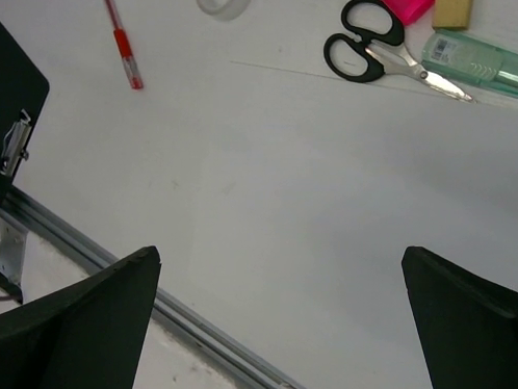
**Question:** Which way must the camera pan, right or left, for the tan eraser to arrive at the middle of the frame?
**Answer:** Right.

**Question:** If you read the photo like a line of Hebrew text, does the tan eraser come after or before the middle?
**Answer:** Before.

